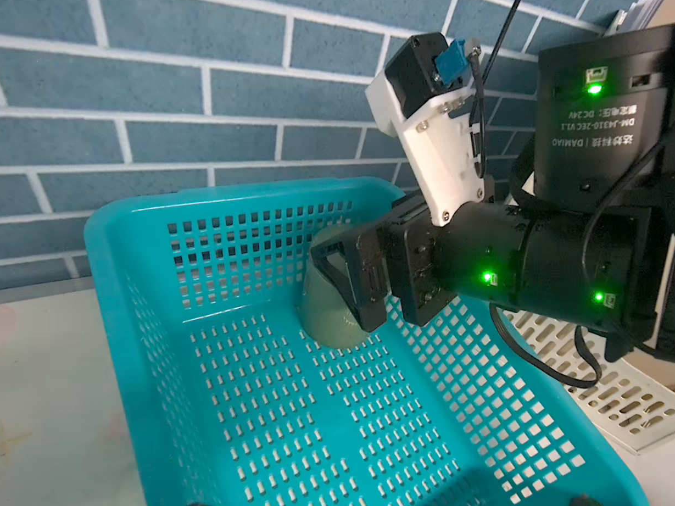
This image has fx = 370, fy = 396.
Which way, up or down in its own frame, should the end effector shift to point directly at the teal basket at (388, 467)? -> down
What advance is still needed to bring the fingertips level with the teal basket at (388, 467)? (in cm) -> 15.4 cm
